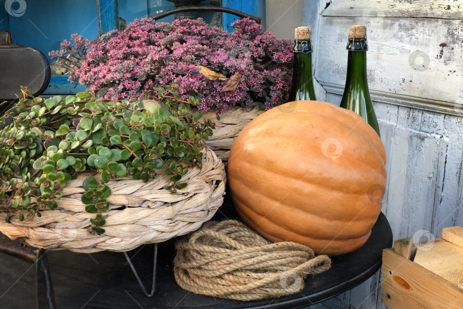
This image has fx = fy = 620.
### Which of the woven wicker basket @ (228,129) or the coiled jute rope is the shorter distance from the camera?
the coiled jute rope

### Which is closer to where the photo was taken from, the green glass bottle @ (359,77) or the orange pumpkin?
the orange pumpkin

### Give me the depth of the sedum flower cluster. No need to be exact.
approximately 128 centimetres

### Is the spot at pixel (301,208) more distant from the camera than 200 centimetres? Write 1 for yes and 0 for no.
0

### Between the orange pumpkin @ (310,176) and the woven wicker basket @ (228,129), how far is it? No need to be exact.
approximately 28 centimetres

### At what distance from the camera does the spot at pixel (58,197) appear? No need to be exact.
approximately 99 centimetres

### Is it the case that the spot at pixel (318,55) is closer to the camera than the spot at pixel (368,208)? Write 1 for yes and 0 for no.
0

